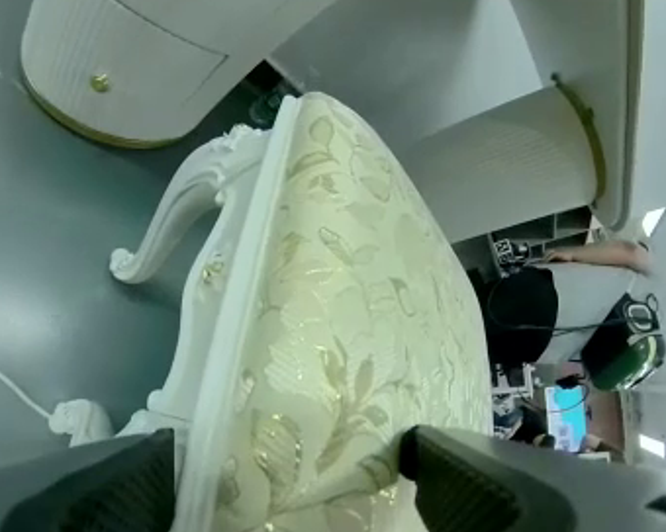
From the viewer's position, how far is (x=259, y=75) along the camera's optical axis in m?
0.606

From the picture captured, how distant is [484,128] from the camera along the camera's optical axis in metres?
0.571

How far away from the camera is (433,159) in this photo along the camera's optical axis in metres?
0.651

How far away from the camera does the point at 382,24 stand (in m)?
0.519

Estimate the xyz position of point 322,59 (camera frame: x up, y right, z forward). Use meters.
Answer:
(0.443, -0.014, 0.567)

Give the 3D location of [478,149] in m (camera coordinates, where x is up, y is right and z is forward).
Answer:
(0.251, 0.317, 0.597)

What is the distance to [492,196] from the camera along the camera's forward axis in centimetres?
66.0

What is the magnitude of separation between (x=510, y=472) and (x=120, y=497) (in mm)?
99

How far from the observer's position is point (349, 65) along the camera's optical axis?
58.7 centimetres

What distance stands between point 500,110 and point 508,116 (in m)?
0.020

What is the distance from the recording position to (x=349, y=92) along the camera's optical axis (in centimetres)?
64.3

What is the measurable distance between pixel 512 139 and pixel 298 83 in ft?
1.542

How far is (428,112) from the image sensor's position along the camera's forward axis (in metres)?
0.695

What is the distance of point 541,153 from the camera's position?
0.538 metres

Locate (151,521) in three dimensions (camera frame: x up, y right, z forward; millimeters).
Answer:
(-78, -53, 61)
